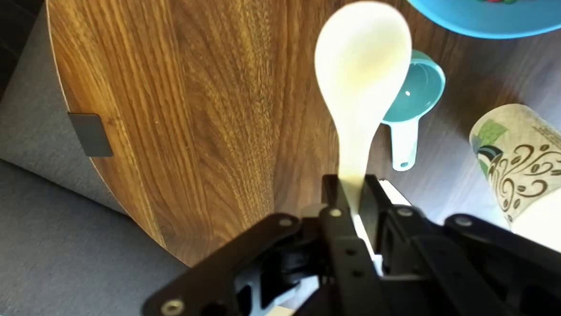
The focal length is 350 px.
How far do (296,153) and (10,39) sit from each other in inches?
61.56

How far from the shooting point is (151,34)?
0.278 meters

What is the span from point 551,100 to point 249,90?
0.276m

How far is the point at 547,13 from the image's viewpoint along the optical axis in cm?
20.3

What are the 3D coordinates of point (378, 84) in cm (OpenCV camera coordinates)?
(4.0, -3.0, 14.3)

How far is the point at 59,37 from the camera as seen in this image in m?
0.280

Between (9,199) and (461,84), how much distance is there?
1429mm

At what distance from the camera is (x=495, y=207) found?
1.366 feet

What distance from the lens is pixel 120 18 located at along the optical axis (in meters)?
0.270

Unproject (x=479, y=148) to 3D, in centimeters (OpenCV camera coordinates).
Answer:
(18.3, -0.9, 32.1)

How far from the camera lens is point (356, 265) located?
0.091 m

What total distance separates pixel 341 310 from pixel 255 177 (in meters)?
0.309

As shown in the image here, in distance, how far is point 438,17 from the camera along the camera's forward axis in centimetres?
19.6

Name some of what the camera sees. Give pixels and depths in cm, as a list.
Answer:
- spoon [363, 65]: 14.1 cm
- bowl [499, 24]: 20.5 cm

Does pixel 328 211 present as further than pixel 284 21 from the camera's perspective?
No

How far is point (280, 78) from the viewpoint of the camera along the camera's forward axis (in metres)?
0.302

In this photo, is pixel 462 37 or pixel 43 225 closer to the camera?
pixel 462 37

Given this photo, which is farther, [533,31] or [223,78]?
[223,78]
